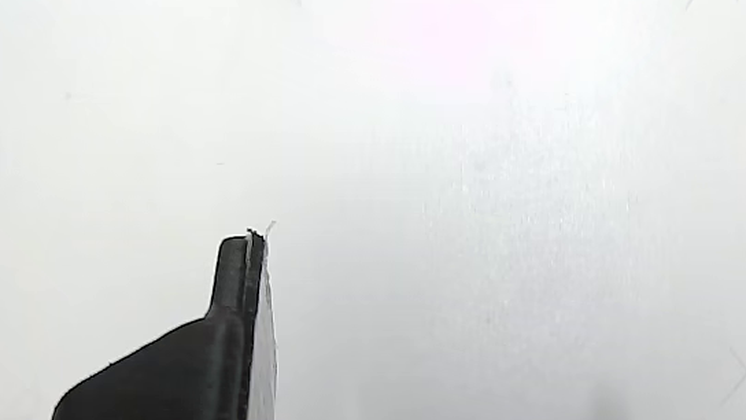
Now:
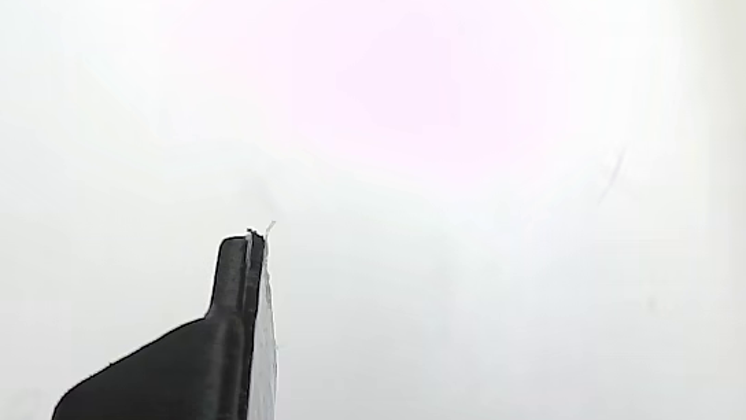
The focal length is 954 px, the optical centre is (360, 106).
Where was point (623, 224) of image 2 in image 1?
[726, 50]
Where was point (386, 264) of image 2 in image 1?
[443, 85]
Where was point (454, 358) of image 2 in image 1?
[529, 205]
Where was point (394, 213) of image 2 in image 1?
[453, 24]
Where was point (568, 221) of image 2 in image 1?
[662, 42]
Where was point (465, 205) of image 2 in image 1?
[540, 17]
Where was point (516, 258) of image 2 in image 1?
[603, 83]
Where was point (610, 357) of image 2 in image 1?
[718, 210]
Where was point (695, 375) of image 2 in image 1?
out of view
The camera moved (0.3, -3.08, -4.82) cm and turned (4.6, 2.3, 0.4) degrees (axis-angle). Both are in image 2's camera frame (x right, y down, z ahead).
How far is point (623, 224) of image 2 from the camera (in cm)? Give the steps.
Match in image 1: (726, 50)
Lens distortion: too large to triangulate
Depth: about 26.0 cm
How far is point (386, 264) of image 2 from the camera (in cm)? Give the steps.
Match in image 1: (443, 85)
Lens distortion: small
Corrected for the turn = (443, 85) rotated by (-4.6, -2.3, -0.4) degrees = (405, 161)
Disparity in y = 161 - 264 = -103 px
Pixels from centre = 161 - 106 = 55 px
Depth = (focal length * move down - pixels from centre * move ahead) / disparity = (954 * (-3.08) - 55 * (-4.82)) / (-103) = (-2938.32 - (-265.1)) / (-103) = -2673.22 / (-103) = 26.0 cm
